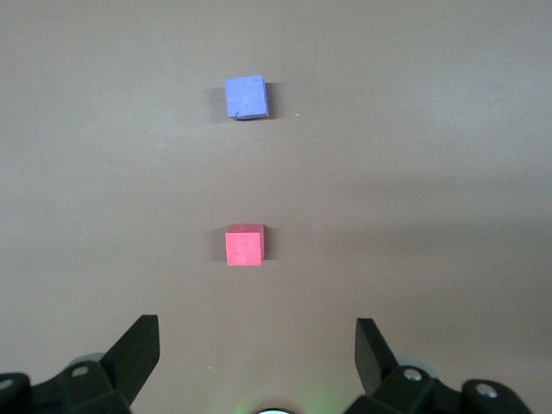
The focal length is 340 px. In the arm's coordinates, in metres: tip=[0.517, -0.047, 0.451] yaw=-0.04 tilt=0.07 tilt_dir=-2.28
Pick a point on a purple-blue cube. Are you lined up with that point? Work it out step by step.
Purple-blue cube: at (247, 97)
Spot straight below the gripper: (284, 208)
Offset right in the image ≈ -0.053 m
Offset up in the image ≈ 0.187 m
Image right, in the arm's axes = (cos(yaw), sin(yaw)) = (cos(-0.04), sin(-0.04)) = (0.999, -0.040)
Image up, in the arm's axes = (-sin(yaw), cos(yaw)) = (0.040, 0.999)
Move = offset right * image right + offset up * image up = -0.053 * (0.999, -0.040) + 0.187 * (0.040, 0.999) = (-0.045, 0.189) m
Goal = tip + move = (0.517, -0.047) + (-0.045, 0.189) = (0.472, 0.142) m
Distance to move = sqrt((-0.045)^2 + 0.189^2) = 0.194 m
Lined up (within 0.02 m)? 0.194 >= 0.02, so no
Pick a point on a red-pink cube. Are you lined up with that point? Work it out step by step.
Red-pink cube: at (246, 246)
Spot straight below the gripper: (284, 208)
Offset right in the image ≈ -0.065 m
Offset up in the image ≈ -0.058 m
Image right, in the arm's axes = (cos(yaw), sin(yaw)) = (cos(-0.04), sin(-0.04)) = (0.999, -0.040)
Image up, in the arm's axes = (-sin(yaw), cos(yaw)) = (0.040, 0.999)
Move = offset right * image right + offset up * image up = -0.065 * (0.999, -0.040) + (-0.058) * (0.040, 0.999) = (-0.067, -0.055) m
Goal = tip + move = (0.517, -0.047) + (-0.067, -0.055) = (0.450, -0.102) m
Distance to move = sqrt((-0.067)^2 + (-0.055)^2) = 0.087 m
Lined up (within 0.02 m)? 0.087 >= 0.02, so no
